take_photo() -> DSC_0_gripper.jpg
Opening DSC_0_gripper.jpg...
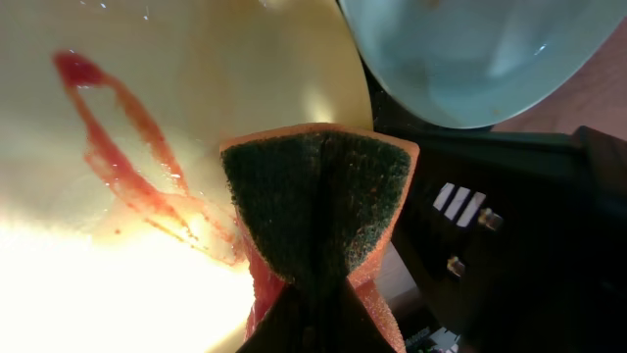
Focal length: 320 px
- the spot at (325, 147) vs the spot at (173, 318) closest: the spot at (325, 147)
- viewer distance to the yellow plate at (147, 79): 8.9 cm
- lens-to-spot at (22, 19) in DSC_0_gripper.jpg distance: 7.1 cm
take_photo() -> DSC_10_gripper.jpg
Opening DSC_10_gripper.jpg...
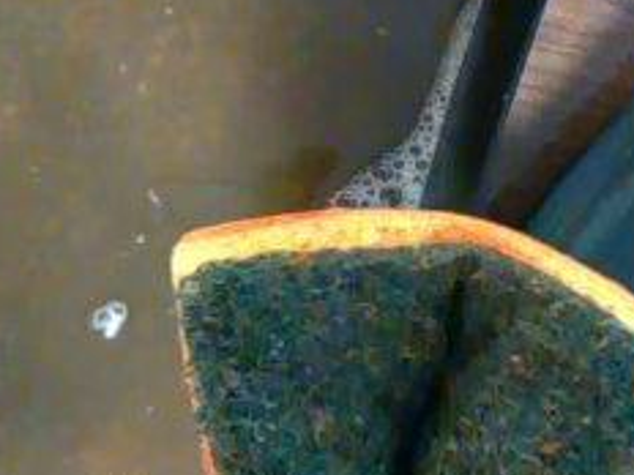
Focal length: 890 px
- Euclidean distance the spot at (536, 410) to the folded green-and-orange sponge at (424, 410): 1.1 cm
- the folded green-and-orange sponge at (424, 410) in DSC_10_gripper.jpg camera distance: 8.8 cm
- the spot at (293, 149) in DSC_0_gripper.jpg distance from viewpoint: 8.0 cm
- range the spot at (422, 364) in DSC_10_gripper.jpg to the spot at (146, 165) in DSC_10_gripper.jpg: 12.5 cm
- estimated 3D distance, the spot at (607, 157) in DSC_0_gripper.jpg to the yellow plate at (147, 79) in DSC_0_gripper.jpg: 13.0 cm
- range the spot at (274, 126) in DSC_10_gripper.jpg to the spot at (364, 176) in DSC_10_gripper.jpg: 2.3 cm
